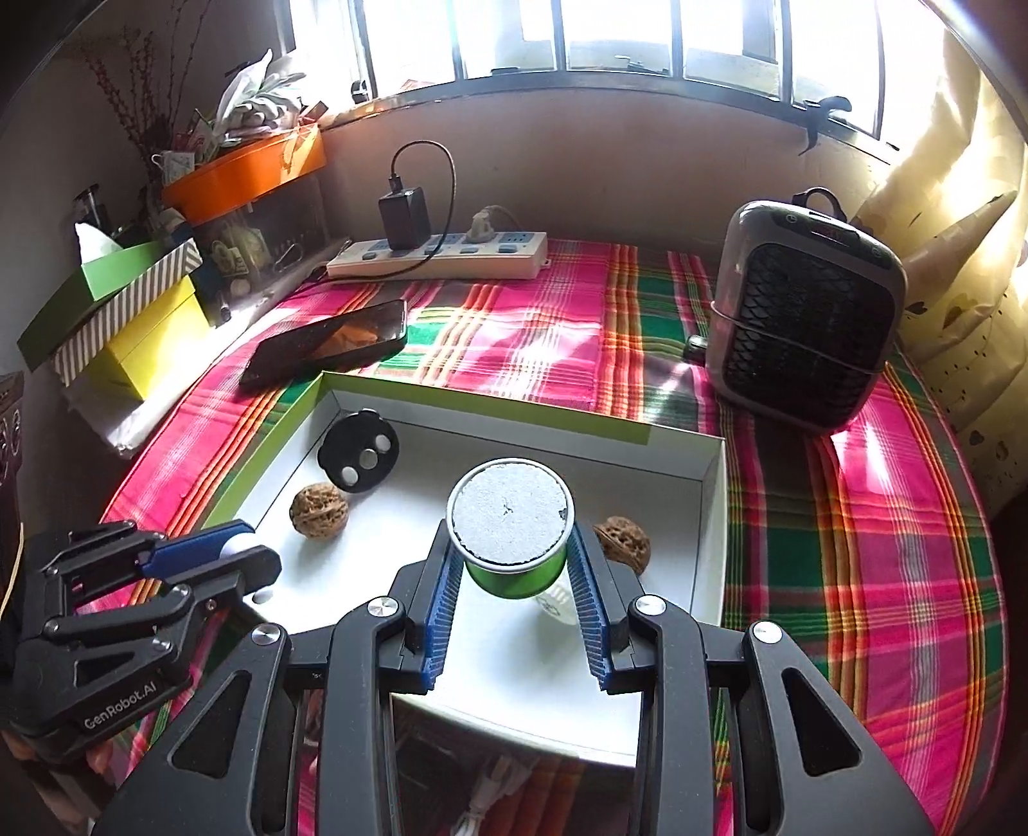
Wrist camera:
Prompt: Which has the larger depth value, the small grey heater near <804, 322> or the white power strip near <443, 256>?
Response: The white power strip is the more distant one.

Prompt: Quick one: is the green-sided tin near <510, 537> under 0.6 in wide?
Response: Nope

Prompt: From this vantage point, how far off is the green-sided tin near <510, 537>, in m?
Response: Roughly 0.098 m from the viewpoint.

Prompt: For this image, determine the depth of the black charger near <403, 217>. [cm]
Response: 37.1 cm from the camera.

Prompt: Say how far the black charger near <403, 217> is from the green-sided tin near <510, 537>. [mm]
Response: approx 392 mm

